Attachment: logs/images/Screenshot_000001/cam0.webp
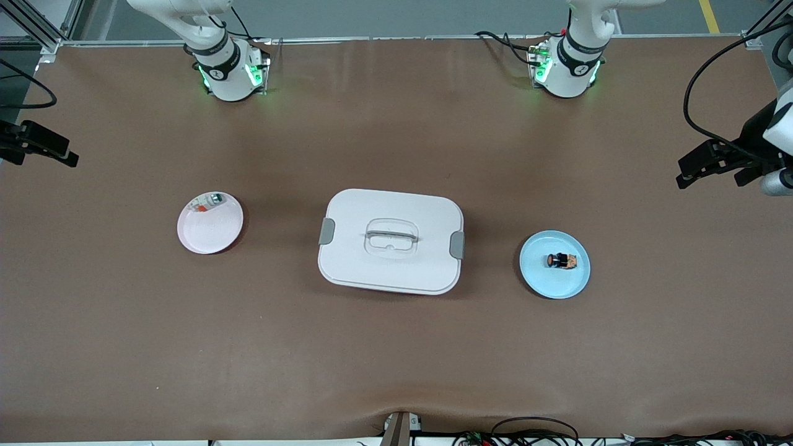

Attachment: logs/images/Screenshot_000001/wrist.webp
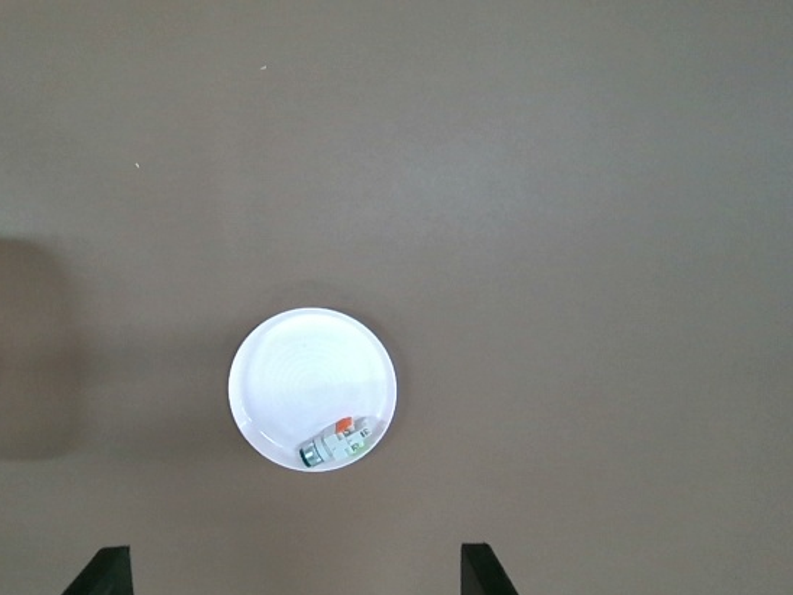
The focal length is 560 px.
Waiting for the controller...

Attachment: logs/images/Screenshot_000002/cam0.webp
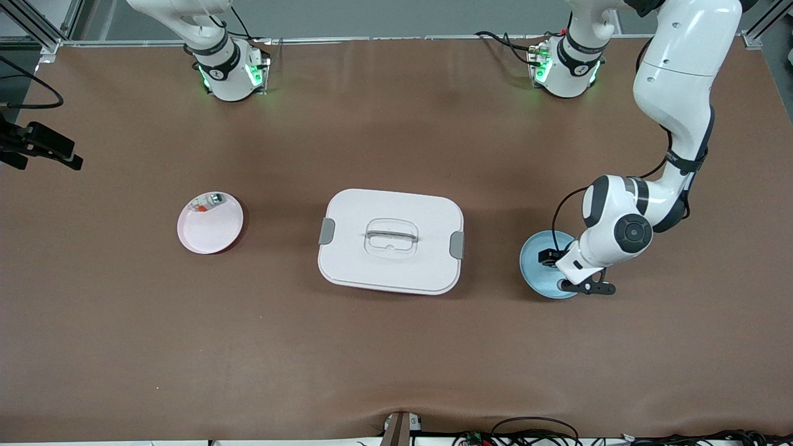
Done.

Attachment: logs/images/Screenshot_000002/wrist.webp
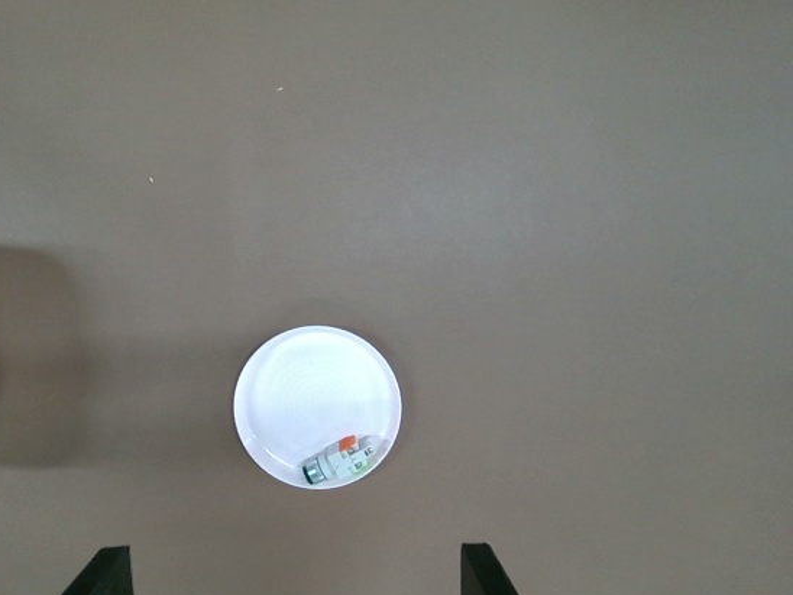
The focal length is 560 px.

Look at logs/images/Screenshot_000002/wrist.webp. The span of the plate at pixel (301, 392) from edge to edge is 18.6 cm.
